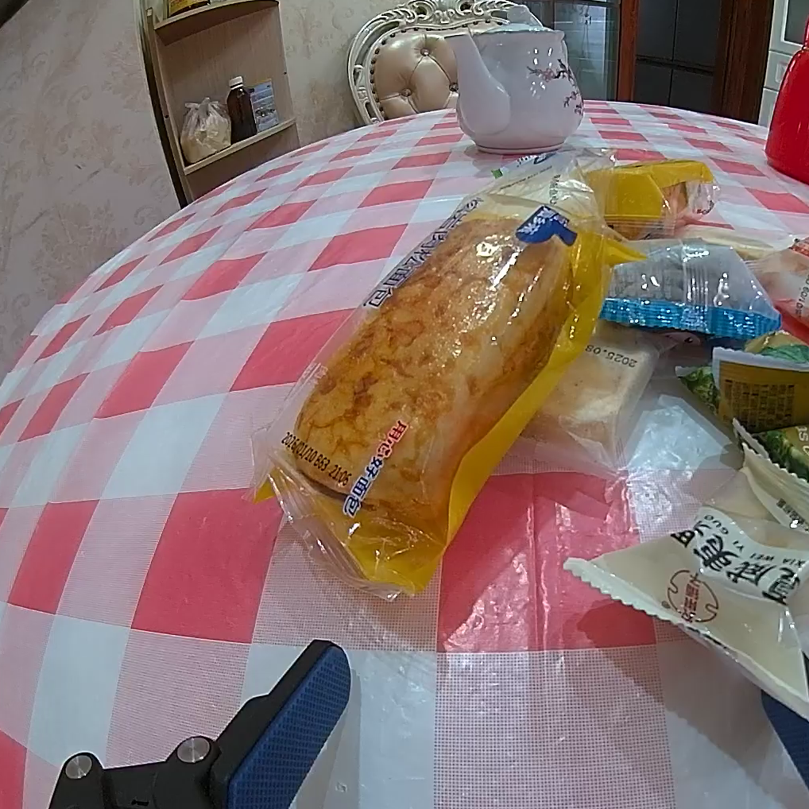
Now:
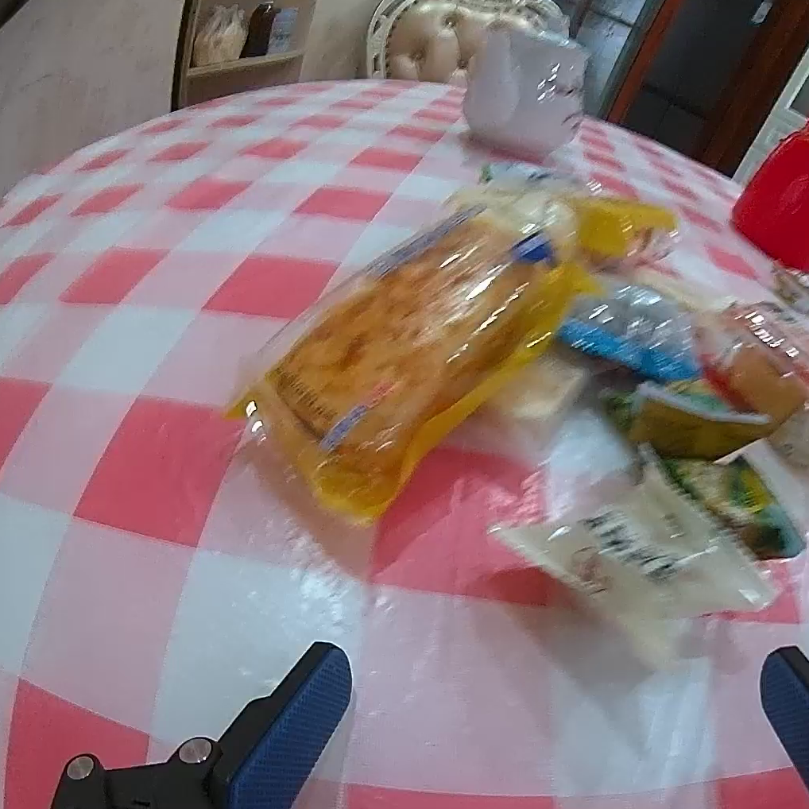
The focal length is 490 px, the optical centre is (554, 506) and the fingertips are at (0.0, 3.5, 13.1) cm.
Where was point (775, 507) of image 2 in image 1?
out of view
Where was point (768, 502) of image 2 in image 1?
out of view
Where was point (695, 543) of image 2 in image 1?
out of view
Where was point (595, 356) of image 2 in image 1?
[659, 330]
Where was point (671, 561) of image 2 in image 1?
[792, 567]
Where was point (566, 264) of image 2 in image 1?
[584, 234]
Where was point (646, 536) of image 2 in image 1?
[756, 537]
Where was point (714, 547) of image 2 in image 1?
out of view
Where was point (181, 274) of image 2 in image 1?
[206, 361]
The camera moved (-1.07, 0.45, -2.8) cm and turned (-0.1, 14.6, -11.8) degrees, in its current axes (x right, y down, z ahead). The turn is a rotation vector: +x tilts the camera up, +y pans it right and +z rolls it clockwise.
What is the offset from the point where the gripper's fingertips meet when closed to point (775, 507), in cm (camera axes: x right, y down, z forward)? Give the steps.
Match in image 1: out of view, so can't triangulate
Depth by eye ≈ 17.8 cm
Right of the camera ≈ 8.6 cm
Down from the camera ≈ 0.1 cm
From the fingertips = (right, down, depth) - fingertips = (8.6, 0.1, 17.8) - (0.0, 3.5, 13.1) = (8.6, -3.4, 4.7) cm
Between the fingers? no
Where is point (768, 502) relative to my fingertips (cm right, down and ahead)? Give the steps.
Match in image 1: out of view, so can't triangulate
Depth by eye ≈ 17.8 cm
Right of the camera ≈ 8.3 cm
Down from the camera ≈ -0.1 cm
From the fingertips = (right, down, depth) - fingertips = (8.3, -0.1, 17.8) - (0.0, 3.5, 13.1) = (8.3, -3.6, 4.7) cm
Between the fingers? no
